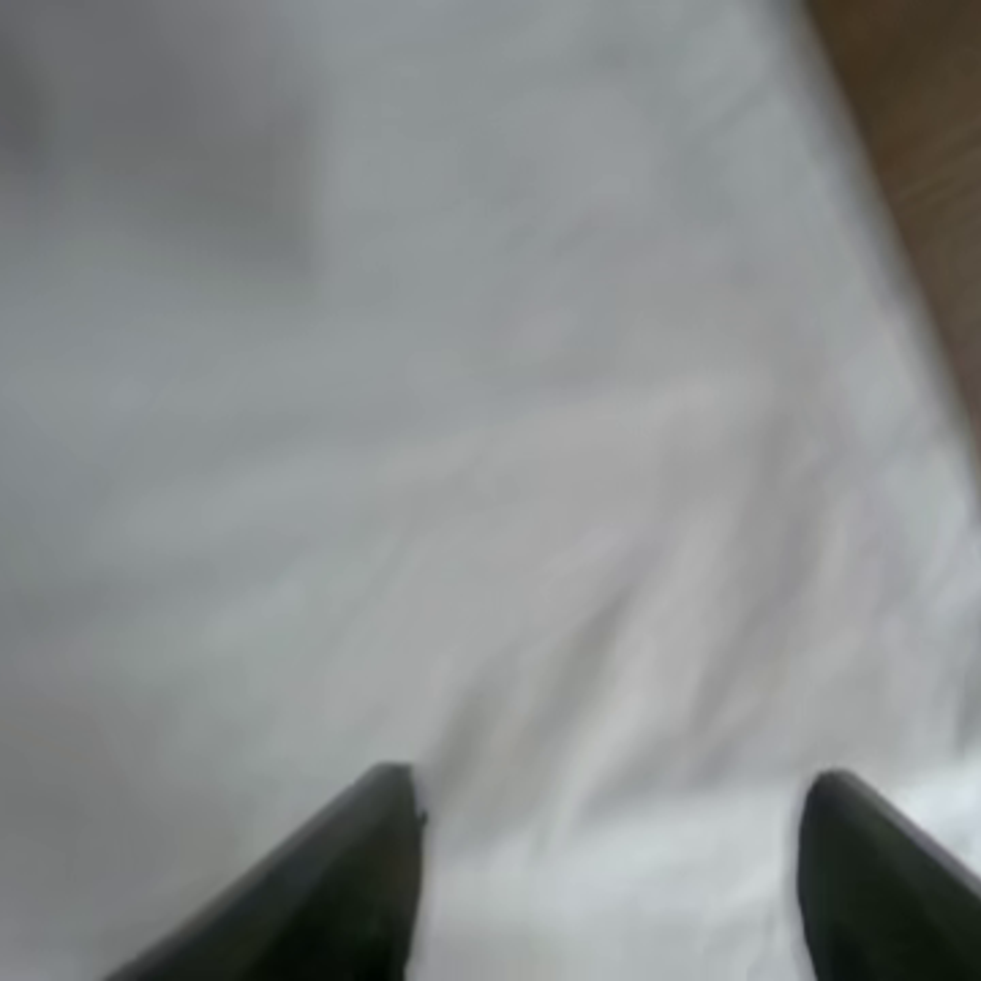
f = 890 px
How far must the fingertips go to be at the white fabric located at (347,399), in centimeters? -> 11.5 cm
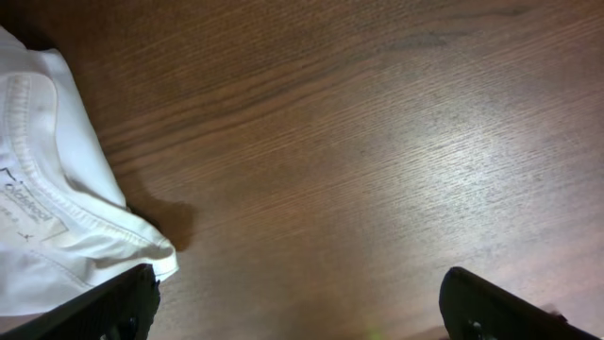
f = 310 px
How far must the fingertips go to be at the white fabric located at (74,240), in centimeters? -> 22.3 cm
